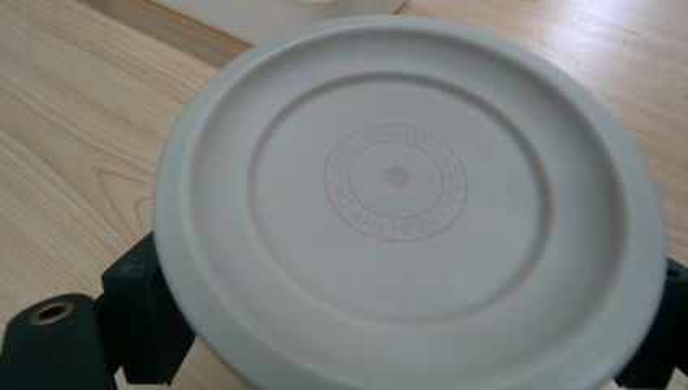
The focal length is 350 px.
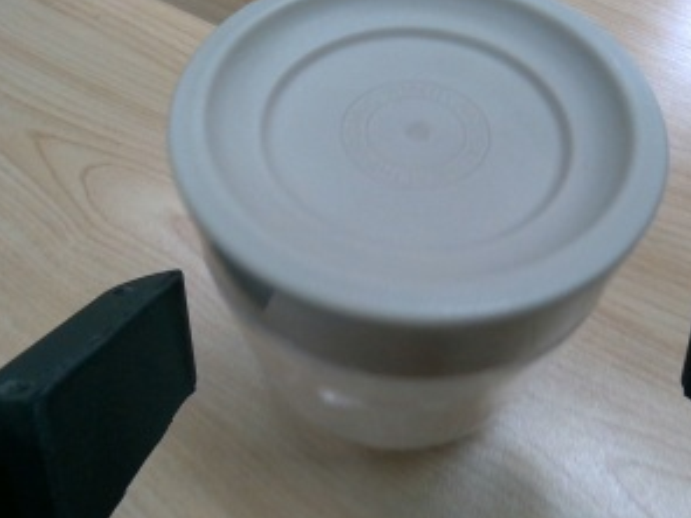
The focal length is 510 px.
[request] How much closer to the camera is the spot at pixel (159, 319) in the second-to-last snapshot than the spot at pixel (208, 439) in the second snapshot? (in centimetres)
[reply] 7.4
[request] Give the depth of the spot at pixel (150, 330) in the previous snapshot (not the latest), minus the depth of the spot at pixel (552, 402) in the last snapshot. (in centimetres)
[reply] -7.4
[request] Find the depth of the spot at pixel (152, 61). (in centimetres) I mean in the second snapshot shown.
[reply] 22.3
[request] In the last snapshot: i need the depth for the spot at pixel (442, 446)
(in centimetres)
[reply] 13.6
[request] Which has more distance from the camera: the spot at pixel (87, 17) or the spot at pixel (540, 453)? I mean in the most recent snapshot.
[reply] spot at pixel (87, 17)
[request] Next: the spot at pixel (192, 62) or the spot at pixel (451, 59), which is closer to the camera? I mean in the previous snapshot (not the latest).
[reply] spot at pixel (451, 59)
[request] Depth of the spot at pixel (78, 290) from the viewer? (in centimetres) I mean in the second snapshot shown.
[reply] 16.7
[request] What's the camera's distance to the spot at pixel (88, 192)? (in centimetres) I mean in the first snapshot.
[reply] 16.6
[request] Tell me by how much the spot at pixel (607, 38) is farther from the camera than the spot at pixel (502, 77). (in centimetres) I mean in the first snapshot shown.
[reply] 15.6
